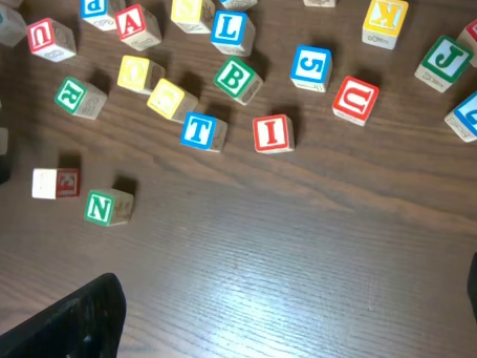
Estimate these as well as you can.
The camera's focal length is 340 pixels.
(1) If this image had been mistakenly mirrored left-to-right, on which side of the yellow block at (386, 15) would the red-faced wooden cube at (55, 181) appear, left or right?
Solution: right
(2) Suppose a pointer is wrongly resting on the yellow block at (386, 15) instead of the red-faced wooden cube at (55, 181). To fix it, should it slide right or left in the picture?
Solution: left
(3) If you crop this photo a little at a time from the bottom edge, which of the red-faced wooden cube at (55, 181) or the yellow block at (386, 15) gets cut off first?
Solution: the red-faced wooden cube
